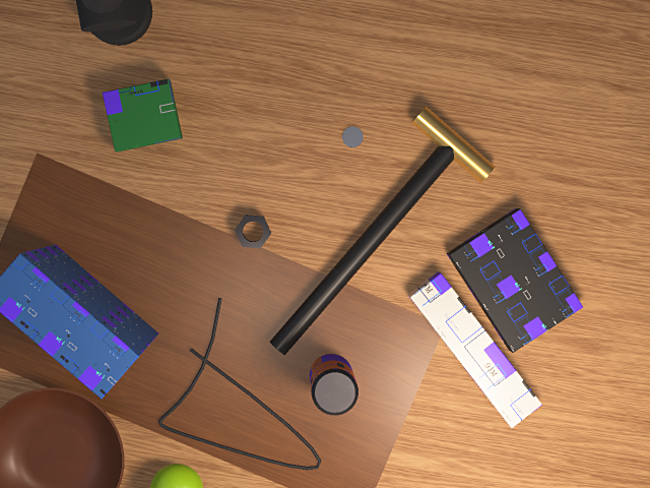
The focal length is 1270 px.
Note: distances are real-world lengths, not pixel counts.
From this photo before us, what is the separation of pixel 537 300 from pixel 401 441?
24.0cm

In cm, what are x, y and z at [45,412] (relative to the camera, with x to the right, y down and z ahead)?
(-34.0, 20.4, 153.8)

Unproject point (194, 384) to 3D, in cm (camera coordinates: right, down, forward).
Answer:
(-15.9, 17.1, 154.6)

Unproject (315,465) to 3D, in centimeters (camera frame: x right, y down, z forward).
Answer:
(-1.2, 27.1, 155.8)

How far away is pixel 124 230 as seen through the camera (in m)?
1.538

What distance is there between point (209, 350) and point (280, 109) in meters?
0.304

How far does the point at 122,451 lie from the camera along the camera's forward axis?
151.0cm

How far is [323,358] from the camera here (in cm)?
152.1

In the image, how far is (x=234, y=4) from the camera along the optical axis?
1.531 m

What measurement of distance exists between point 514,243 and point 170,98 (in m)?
0.445

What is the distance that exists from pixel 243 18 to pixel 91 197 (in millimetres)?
283

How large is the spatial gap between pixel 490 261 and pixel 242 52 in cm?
39.0

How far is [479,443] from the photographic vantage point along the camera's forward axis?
1.563 m

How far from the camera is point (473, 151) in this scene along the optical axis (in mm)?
1522

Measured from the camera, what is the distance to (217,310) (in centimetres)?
154.2

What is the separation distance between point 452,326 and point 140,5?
20.86 inches

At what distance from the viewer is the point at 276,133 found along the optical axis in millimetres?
1539

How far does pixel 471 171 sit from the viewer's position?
1526 millimetres
